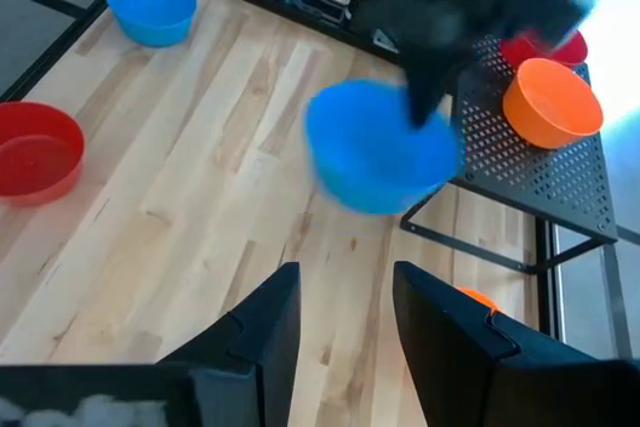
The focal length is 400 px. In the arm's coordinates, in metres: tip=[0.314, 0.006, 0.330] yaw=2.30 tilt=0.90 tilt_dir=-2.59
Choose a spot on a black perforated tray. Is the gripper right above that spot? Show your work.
Black perforated tray: pixel (502, 158)
Where the gripper would land: (252, 397)
Error right in the image ≈ 0.257 m
Error up in the image ≈ 0.249 m
Image right, in the arm's axes = (cos(yaw), sin(yaw)) = (cos(2.30), sin(2.30)) = (-0.666, 0.746)
Image up, in the arm's axes = (-sin(yaw), cos(yaw)) = (-0.746, -0.666)
Move = error right × image right + error up × image up = 0.257 × (-0.666, 0.746) + 0.249 × (-0.746, -0.666) = (-0.357, 0.026) m
Target = tip + move = (0.314, 0.006) + (-0.357, 0.026) = (-0.043, 0.032) m
Distance to move = √((-0.357)² + 0.026²) = 0.358 m
Lined up (within 0.02 m)? 0.358 ≥ 0.02, so no
